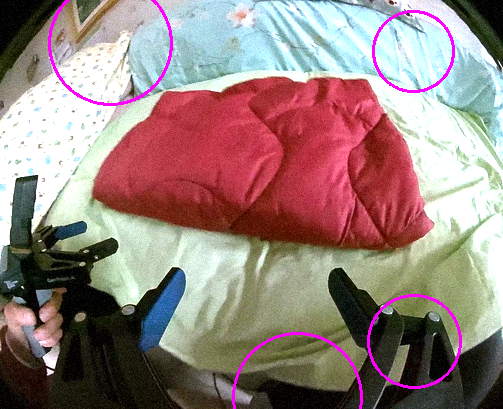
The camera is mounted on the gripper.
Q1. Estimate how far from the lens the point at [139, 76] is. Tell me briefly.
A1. Around 557 mm.

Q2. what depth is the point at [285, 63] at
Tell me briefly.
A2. About 468 mm from the camera.

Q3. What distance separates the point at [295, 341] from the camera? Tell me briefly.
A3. That's 145 mm.

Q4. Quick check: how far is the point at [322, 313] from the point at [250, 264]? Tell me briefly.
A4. Roughly 92 mm in a straight line.

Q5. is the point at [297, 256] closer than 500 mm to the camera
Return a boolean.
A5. True

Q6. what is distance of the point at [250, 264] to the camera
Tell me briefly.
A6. Depth: 205 mm.

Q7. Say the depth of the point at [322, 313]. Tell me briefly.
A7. The depth is 152 mm.

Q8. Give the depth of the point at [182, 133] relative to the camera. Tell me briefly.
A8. The point at [182, 133] sits about 232 mm away.

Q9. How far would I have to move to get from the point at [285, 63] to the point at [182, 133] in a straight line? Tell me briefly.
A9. It comes to 479 mm.

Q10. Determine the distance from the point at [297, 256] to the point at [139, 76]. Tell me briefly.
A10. That's roughly 906 mm.

